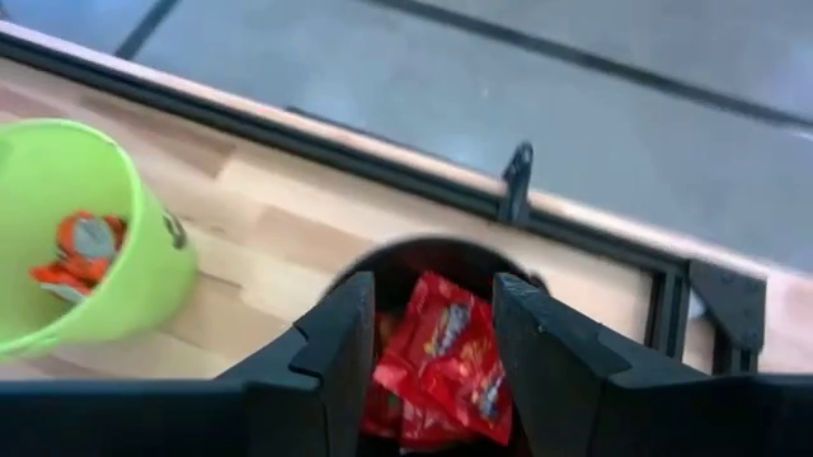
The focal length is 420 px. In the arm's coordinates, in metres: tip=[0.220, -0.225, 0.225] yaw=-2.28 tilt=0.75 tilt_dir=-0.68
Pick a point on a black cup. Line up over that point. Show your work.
Black cup: pixel (432, 260)
Going straight down, the gripper lands at: (429, 356)
Error right in the image ≈ 0.002 m
Error up in the image ≈ 0.056 m
Image right, in the arm's axes = (cos(yaw), sin(yaw)) = (cos(-2.28), sin(-2.28)) = (-0.651, -0.759)
Image up, in the arm's axes = (-sin(yaw), cos(yaw)) = (0.759, -0.651)
Move = error right * image right + error up * image up = 0.002 * (-0.651, -0.759) + 0.056 * (0.759, -0.651) = (0.041, -0.038) m
Goal = tip + move = (0.220, -0.225) + (0.041, -0.038) = (0.261, -0.263) m
Length of the move = sqrt(0.041^2 + (-0.038)^2) = 0.056 m
Lined up to begin with (within 0.02 m)? 0.056 >= 0.02, so no
